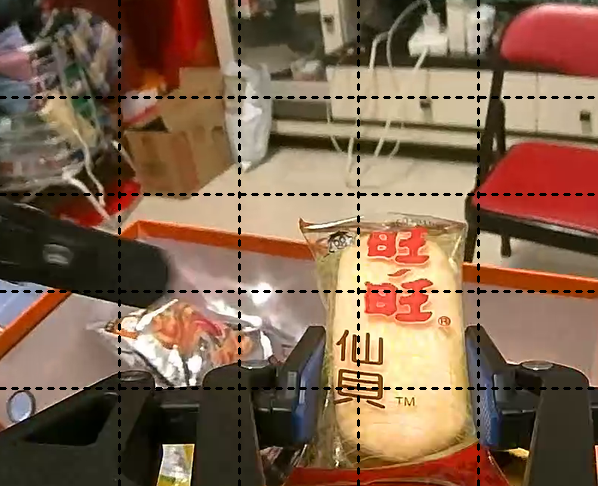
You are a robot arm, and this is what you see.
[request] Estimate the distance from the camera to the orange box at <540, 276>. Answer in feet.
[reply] 0.8
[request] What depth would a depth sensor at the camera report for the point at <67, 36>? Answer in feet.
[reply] 4.5
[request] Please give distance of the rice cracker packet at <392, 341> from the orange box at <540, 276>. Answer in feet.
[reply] 0.5
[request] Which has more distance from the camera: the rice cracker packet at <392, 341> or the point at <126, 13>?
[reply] point at <126, 13>
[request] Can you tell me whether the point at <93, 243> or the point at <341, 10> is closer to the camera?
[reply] point at <93, 243>
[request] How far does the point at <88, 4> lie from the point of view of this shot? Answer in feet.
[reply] 5.0
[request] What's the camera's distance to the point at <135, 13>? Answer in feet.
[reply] 5.4
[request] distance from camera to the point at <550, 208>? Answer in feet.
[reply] 2.4
